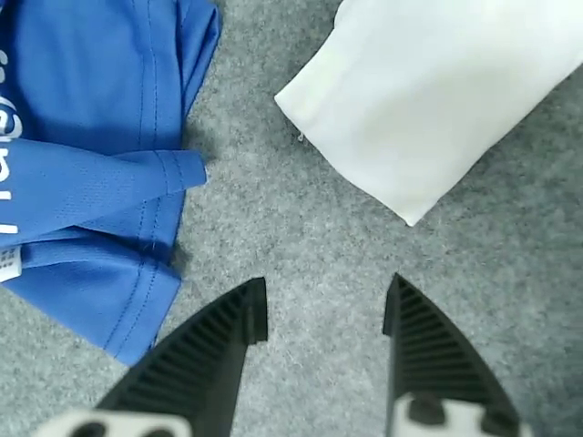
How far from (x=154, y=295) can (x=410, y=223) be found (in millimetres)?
117

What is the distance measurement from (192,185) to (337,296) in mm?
81

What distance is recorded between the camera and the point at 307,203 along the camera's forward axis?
182 millimetres

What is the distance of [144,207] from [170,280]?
0.035m

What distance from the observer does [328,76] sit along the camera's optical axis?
0.167m

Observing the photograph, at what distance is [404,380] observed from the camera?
86 millimetres

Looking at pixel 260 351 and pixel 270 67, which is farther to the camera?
pixel 260 351

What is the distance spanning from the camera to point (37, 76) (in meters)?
0.166

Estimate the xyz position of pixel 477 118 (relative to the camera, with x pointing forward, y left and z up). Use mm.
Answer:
(161, -73, 40)

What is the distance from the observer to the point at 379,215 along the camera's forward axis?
0.178 metres

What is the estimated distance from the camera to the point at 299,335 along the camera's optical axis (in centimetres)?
19.5

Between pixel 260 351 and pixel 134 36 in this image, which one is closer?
pixel 134 36

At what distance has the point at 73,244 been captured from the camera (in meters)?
0.174

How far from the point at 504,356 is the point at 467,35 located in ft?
0.440

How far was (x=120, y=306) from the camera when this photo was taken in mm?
187

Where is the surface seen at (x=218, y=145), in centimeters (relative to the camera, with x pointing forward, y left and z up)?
(18.2, 3.2, 3.3)

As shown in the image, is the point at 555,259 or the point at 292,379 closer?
the point at 555,259
